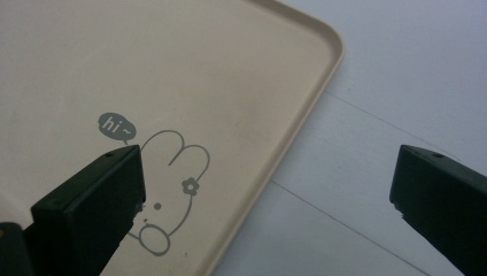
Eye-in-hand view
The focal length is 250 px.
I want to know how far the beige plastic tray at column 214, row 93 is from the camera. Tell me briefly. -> The z-distance from the camera to the beige plastic tray at column 214, row 93 is 7.8in.
